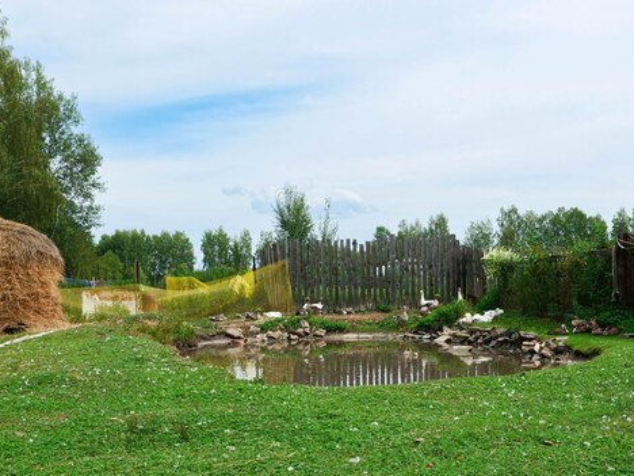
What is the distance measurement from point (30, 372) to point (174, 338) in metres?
6.33

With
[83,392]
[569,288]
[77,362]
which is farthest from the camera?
[569,288]

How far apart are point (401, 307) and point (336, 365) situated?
9188 mm

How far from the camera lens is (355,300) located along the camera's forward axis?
75.2ft

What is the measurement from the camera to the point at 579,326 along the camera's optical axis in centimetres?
1533

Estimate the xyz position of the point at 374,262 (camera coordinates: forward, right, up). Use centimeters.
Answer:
(2302, 185, -78)

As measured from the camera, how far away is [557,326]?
1648cm

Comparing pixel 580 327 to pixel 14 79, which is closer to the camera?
pixel 580 327

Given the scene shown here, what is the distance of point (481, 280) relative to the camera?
23.1 meters

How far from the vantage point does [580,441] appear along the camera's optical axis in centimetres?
588

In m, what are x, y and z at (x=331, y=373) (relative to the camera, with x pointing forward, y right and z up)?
(12.55, 0.25, -2.37)

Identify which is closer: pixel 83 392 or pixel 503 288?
pixel 83 392

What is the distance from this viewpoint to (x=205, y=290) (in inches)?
840

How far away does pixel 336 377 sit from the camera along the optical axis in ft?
39.6

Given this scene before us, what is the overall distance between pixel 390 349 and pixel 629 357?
6295mm

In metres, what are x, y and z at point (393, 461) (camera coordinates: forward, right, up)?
(5.44, 0.58, -1.69)

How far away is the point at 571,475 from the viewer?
506 centimetres

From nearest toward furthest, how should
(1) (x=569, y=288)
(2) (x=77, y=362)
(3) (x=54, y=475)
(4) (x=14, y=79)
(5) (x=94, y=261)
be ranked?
(3) (x=54, y=475), (2) (x=77, y=362), (1) (x=569, y=288), (4) (x=14, y=79), (5) (x=94, y=261)

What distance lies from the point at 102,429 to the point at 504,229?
4837 centimetres

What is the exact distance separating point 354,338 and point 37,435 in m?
12.0

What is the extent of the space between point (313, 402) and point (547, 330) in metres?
9.82

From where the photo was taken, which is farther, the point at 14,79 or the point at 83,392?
the point at 14,79

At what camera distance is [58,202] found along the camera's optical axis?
111 feet
